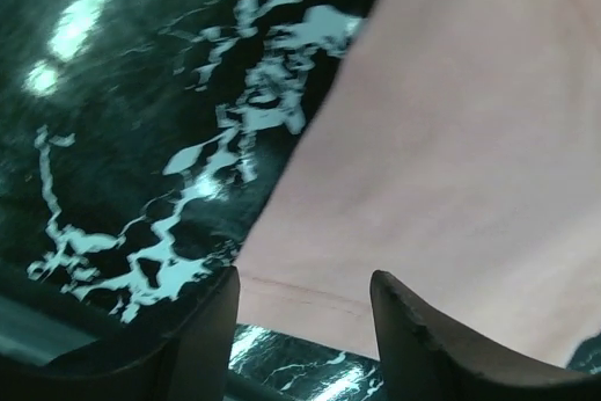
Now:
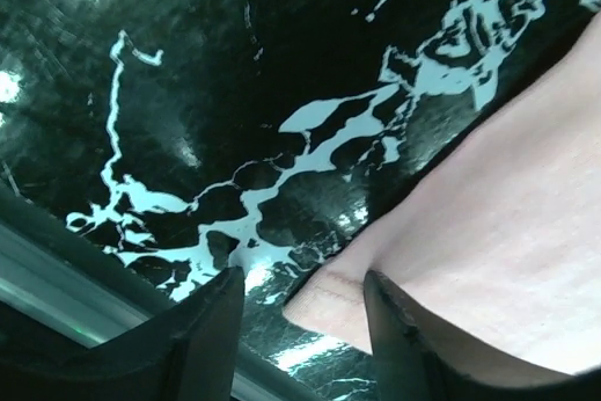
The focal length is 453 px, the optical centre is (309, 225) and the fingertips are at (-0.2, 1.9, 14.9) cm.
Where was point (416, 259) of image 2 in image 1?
[296, 249]
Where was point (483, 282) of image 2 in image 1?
[354, 257]
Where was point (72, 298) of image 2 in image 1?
[43, 338]
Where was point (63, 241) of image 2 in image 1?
[28, 290]
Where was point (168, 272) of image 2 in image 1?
[115, 299]
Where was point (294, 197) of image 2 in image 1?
[191, 220]
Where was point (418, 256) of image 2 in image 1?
[297, 247]
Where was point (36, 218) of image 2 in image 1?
[4, 275]
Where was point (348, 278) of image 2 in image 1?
[251, 275]
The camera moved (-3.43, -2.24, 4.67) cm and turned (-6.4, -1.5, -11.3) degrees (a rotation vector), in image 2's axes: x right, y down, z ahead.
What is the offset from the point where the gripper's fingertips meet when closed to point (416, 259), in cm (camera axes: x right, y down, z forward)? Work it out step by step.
In image 1: (296, 249)
Lens distortion: small
Without the rotation = (296, 249) rotated by (6.4, 1.5, 11.3) degrees = (308, 197)
Shift in x = 308 - 416 = -108 px
Pixels from centre = 308 - 309 = -1 px
Depth = (focal length · move right - pixels from centre · move ahead) / shift = (453 · (-3.43) - (-1) · 4.67) / (-108) = (-1553.79 - (-4.67)) / (-108) = -1549.12 / (-108) = 14.3 cm
Right of the camera = (x - centre x) · depth / focal length = (416 - 309) · 14.3 / 453 = 3.4 cm
Down from the camera = (y - centre y) · depth / focal length = (259 - 225) · 14.3 / 453 = 1.1 cm
Offset = (right, down, depth) - fingertips = (3.4, 1.1, 14.3) - (-0.2, 1.9, 14.9) = (3.6, -0.8, -0.6) cm
If I closed now, would that point be between the fingertips? maybe
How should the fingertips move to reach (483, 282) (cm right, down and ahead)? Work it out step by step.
In image 1: (354, 257)
Lens distortion: small
Without the rotation = (354, 257) rotated by (6.4, 1.5, 11.3) degrees = (364, 216)
Shift in x = 364 - 483 = -119 px
Pixels from centre = 364 - 309 = 55 px
Depth = (focal length · move right - pixels from centre · move ahead) / shift = (453 · (-3.43) - 55 · 4.67) / (-119) = (-1553.79 - 256.85) / (-119) = -1810.64 / (-119) = 15.2 cm
Right of the camera = (x - centre x) · depth / focal length = (483 - 309) · 15.2 / 453 = 5.8 cm
Down from the camera = (y - centre y) · depth / focal length = (282 - 225) · 15.2 / 453 = 1.9 cm
Offset = (right, down, depth) - fingertips = (5.8, 1.9, 15.2) - (-0.2, 1.9, 14.9) = (6.0, 0.0, 0.3) cm
If I closed now, would that point be between the fingertips? no
